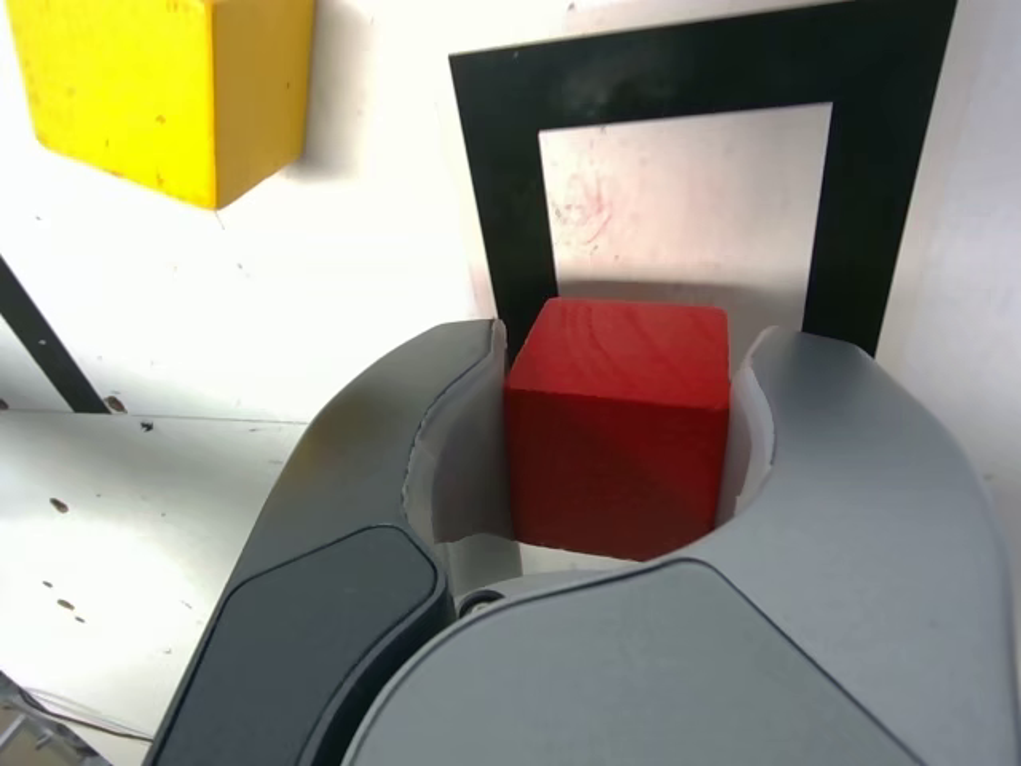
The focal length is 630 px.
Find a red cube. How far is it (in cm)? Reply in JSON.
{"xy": [619, 418], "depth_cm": 10.9}
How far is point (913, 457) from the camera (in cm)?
7.4
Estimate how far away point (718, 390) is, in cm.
10.8
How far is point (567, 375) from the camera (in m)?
0.115
